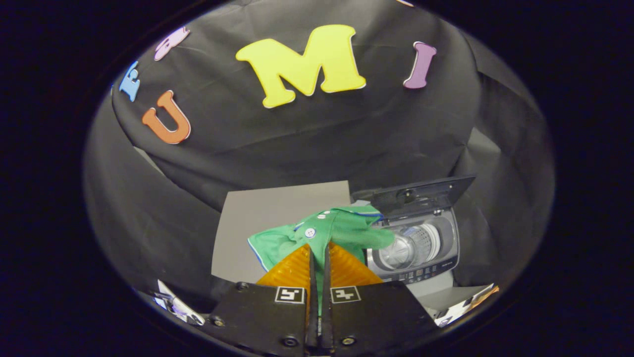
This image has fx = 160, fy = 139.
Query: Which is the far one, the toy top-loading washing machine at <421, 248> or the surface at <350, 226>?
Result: I think the toy top-loading washing machine at <421, 248>.
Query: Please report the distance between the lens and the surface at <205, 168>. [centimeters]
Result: It's 72.6 centimeters away.
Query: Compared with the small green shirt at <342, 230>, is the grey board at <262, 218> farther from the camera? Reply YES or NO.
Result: YES
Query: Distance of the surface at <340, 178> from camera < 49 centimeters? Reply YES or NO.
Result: NO
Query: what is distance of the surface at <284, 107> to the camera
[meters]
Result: It's roughly 0.513 meters from the lens.
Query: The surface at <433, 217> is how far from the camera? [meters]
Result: Approximately 0.536 meters.
